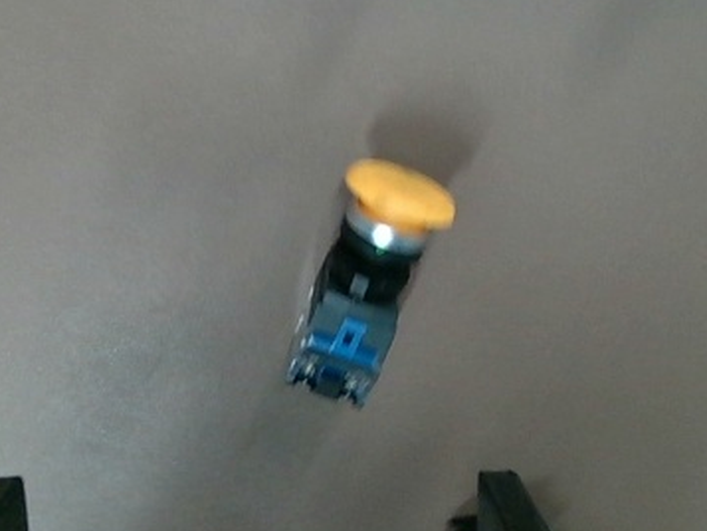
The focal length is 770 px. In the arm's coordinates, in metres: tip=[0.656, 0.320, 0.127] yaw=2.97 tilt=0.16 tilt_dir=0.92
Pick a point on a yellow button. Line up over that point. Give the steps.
Yellow button: at (369, 286)
Where the gripper would land: (297, 276)
Offset right in the image ≈ 0.026 m
Offset up in the image ≈ 0.009 m
Image right, in the arm's axes = (cos(yaw), sin(yaw)) = (cos(2.97), sin(2.97)) = (-0.985, 0.171)
Image up, in the arm's axes = (-sin(yaw), cos(yaw)) = (-0.171, -0.985)
Move = offset right × image right + offset up × image up = 0.026 × (-0.985, 0.171) + 0.009 × (-0.171, -0.985) = (-0.027, -0.004) m
Goal = tip + move = (0.656, 0.320) + (-0.027, -0.004) = (0.629, 0.316) m
Distance to move = √((-0.027)² + (-0.004)²) = 0.027 m
Already lined up (within 0.02 m)? 0.027 ≥ 0.02, so no
